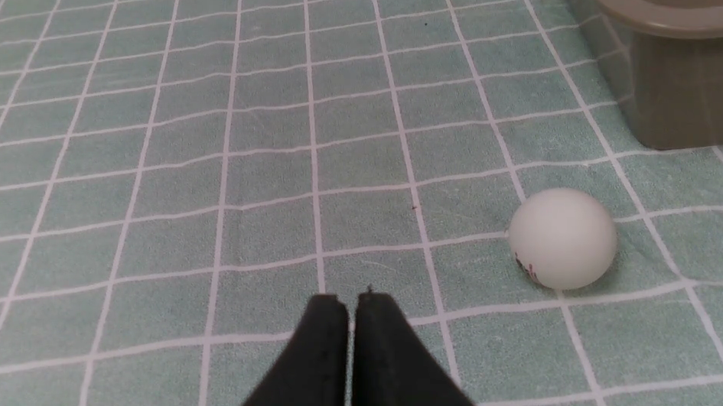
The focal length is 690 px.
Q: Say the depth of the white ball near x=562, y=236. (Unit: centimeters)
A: The white ball near x=562, y=236 appears at a camera distance of 25.8cm.
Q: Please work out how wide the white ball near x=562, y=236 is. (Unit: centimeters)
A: To fit around the white ball near x=562, y=236, the fingers should spread 3.8cm.
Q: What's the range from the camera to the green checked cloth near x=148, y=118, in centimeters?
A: The camera is separated from the green checked cloth near x=148, y=118 by 40.0cm.
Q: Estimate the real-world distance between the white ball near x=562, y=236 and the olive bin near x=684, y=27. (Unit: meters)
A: Straight-line distance, the white ball near x=562, y=236 to the olive bin near x=684, y=27: 0.087m.
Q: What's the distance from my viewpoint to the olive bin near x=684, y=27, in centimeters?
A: Looking through the camera, the olive bin near x=684, y=27 is about 25.0cm away.
